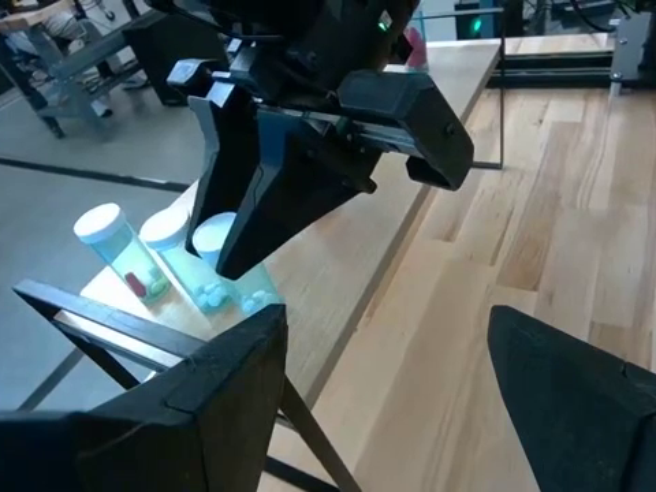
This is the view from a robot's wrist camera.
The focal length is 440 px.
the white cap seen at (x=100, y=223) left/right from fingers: left: 15.3 cm
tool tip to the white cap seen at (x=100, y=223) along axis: 13.7 cm
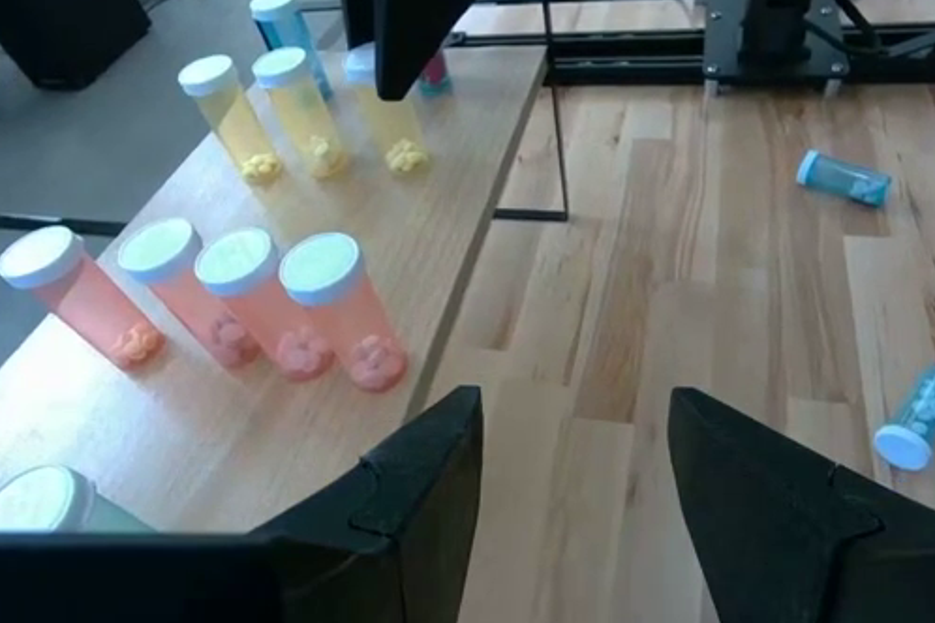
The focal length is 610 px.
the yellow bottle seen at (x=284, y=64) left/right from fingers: left: 12.7 cm
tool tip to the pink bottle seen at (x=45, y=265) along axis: 10.8 cm
